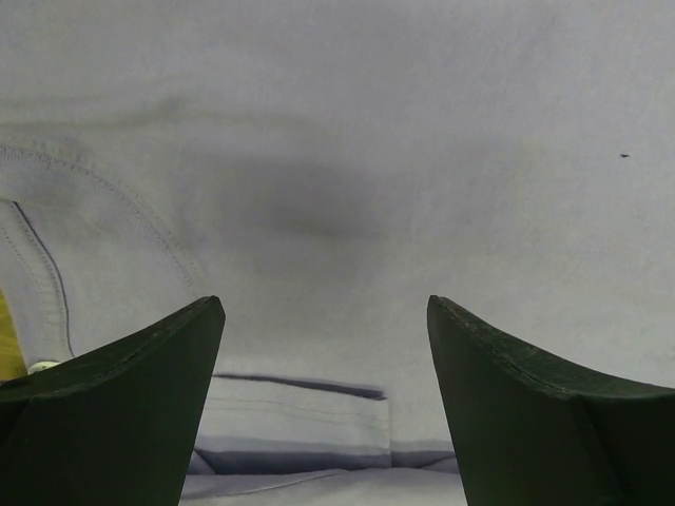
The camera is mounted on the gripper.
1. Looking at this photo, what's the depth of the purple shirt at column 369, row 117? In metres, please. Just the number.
0.161
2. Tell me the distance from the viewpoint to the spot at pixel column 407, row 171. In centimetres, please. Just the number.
17.0
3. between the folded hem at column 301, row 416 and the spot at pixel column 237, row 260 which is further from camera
folded hem at column 301, row 416
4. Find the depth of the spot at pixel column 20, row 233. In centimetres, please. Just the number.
17.2
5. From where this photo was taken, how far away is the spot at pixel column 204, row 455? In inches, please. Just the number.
8.8
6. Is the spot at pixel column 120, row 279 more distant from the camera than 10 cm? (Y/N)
Y
